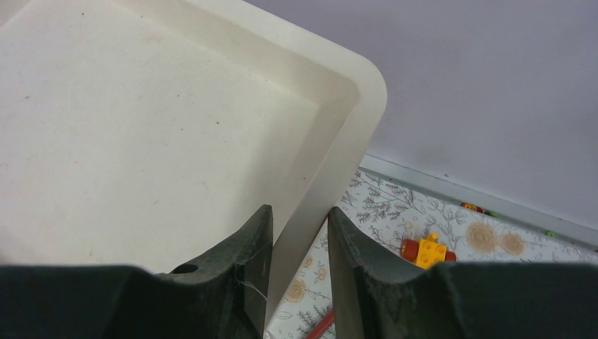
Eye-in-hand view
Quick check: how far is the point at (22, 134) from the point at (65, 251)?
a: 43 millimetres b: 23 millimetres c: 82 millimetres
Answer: c
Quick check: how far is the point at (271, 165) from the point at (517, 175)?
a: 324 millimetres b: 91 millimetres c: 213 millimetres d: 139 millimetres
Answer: a
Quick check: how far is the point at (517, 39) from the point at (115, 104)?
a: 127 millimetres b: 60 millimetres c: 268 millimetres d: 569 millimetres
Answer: c
